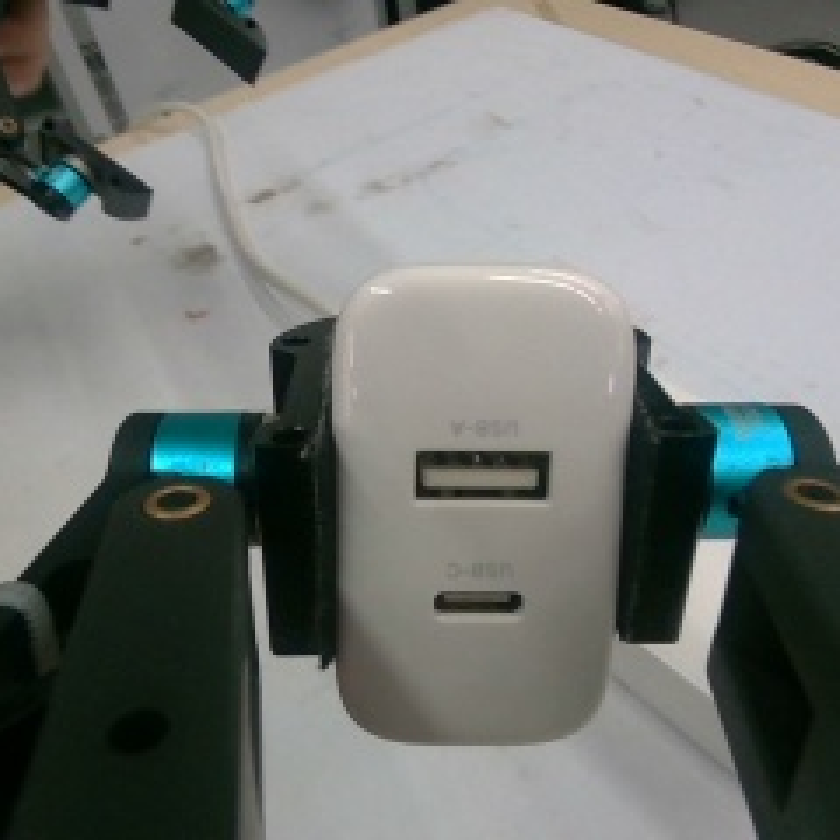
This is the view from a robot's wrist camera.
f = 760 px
object width the glossy white plastic charger = 1.3 inches
depth at the glossy white plastic charger = 3.6 inches
est. length of the glossy white plastic charger = 2.3 inches
